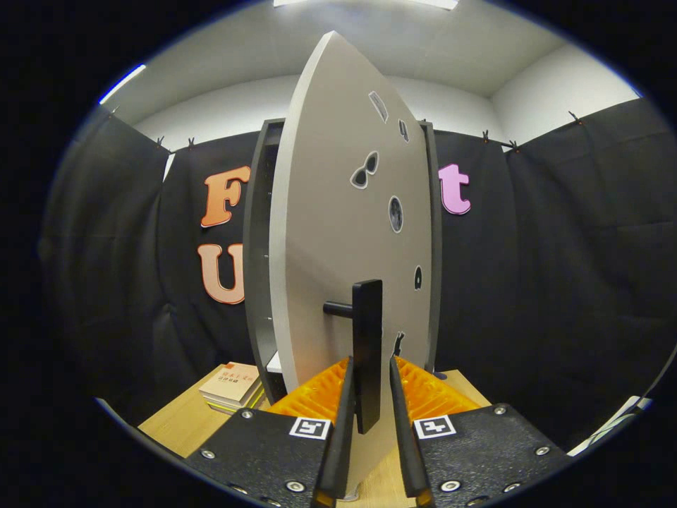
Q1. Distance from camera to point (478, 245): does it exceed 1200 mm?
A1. no

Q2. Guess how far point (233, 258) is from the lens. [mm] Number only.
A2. 821

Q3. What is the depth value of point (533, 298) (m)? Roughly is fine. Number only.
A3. 0.73

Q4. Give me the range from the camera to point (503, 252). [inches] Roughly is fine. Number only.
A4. 31

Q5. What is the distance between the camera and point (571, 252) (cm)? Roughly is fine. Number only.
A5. 56

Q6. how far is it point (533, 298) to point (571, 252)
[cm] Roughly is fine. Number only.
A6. 31

